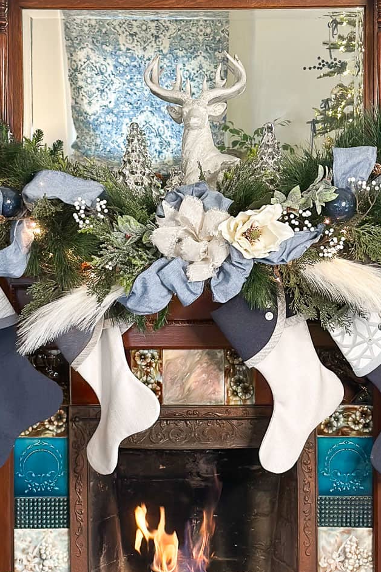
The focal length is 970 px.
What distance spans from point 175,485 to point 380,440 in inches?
24.6

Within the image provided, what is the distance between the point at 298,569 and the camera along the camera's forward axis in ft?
8.68

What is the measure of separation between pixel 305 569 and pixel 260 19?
1510 mm

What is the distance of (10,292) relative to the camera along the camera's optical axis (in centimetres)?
253

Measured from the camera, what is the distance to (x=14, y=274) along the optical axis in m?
2.30

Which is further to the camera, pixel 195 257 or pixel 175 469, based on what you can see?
pixel 175 469

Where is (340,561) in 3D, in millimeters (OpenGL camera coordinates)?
(409, -751, -2649)

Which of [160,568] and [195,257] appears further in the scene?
[160,568]

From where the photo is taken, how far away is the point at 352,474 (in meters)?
2.64

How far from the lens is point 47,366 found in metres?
2.63

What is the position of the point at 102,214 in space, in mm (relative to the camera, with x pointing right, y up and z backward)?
(-203, 167, -2246)

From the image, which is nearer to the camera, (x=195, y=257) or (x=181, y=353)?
(x=195, y=257)

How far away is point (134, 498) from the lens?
276 cm

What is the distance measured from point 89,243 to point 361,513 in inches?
42.3

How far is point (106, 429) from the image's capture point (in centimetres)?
245

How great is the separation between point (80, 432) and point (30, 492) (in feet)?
0.71

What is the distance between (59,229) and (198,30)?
762 mm

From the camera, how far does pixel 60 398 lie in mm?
2477

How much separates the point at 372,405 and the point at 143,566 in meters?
0.80

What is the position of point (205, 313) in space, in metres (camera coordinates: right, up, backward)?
(0.04, -0.07, -2.55)

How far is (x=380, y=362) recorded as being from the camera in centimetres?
241
